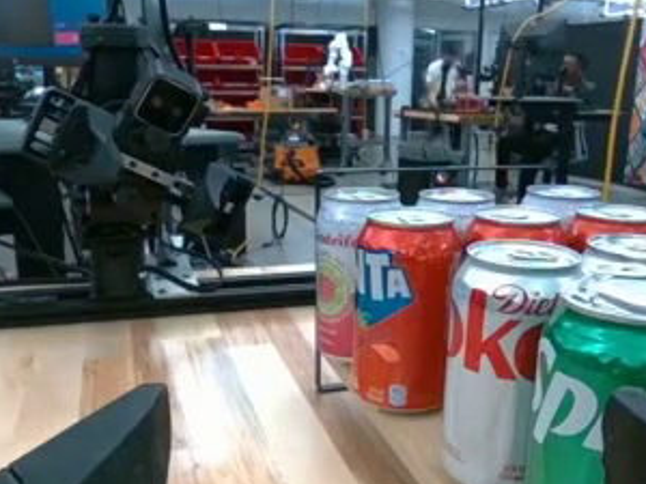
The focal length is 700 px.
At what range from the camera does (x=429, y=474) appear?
37.3 centimetres

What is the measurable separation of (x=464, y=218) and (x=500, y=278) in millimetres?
127

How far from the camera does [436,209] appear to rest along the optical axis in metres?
0.478

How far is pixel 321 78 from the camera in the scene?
16.764ft

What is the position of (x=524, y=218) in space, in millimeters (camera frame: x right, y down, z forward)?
(122, -14, 419)

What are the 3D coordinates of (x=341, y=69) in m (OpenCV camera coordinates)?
(0.134, -1.211, 5.027)

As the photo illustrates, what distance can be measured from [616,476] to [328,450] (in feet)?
1.338

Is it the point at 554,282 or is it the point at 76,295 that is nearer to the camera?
the point at 554,282

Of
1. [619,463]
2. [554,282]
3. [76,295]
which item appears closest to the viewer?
[619,463]

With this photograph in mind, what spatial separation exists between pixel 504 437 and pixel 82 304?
56.6cm

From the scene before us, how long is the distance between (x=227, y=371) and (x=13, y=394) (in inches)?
7.09

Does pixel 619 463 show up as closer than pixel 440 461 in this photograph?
Yes

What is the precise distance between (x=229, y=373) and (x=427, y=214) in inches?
10.54

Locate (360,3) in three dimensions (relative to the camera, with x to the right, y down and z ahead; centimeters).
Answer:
(27.8, -172.7, 518.6)

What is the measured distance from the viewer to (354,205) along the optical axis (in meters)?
0.488

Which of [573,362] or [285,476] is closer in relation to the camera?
[573,362]

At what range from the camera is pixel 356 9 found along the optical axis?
5.188 meters

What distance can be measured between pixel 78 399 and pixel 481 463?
364 mm

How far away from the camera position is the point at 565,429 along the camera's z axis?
27.4 centimetres

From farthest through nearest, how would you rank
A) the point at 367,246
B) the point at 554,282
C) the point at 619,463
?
the point at 367,246
the point at 554,282
the point at 619,463

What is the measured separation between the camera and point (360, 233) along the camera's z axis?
435mm

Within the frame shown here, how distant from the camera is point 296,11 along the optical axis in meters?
5.168

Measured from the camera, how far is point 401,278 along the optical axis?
41.0 centimetres
